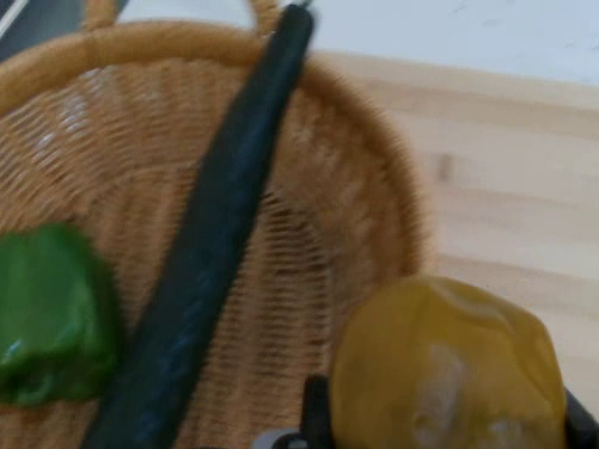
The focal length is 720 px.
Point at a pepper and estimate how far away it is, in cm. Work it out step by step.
Position in the image: (38, 333)
Edge pixels: (26, 230), (46, 401)
Apparent size = sqrt((46 - 26)^2 + (401 - 230)^2) = 172 px
Actual size ≈ 8.2 cm
Distance = focal length * actual size / apparent size = 720 * 8.2 / 172 = 34.3 cm
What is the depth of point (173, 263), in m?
0.339
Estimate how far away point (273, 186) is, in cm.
42.0
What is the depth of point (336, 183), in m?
0.404
